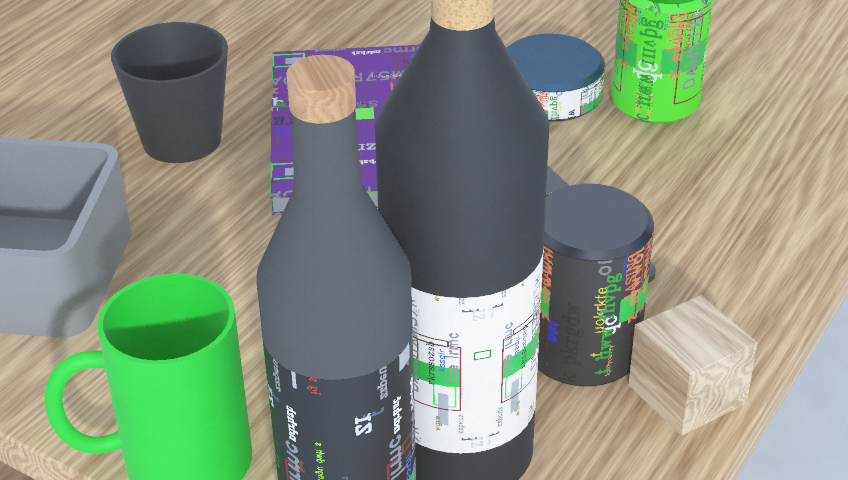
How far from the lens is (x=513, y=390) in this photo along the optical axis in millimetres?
797

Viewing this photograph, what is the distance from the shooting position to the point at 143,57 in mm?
1113

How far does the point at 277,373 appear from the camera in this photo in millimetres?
719

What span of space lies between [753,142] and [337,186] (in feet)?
1.797

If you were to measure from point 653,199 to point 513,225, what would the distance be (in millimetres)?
363

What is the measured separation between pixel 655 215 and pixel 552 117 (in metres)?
0.136

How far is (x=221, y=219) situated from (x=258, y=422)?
8.27 inches

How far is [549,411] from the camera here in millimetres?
894

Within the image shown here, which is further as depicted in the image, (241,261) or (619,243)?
(241,261)

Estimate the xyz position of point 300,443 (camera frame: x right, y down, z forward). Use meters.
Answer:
(-0.063, 0.104, 0.739)

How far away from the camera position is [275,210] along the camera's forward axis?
1.054 metres

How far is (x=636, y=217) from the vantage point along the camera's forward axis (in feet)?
2.843

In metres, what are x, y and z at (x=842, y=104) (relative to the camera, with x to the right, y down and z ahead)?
(0.335, -0.109, 1.159)

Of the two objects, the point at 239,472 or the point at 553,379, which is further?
the point at 553,379

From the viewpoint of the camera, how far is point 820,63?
3.963 feet

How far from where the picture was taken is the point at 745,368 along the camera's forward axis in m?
0.873

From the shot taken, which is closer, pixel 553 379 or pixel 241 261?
pixel 553 379
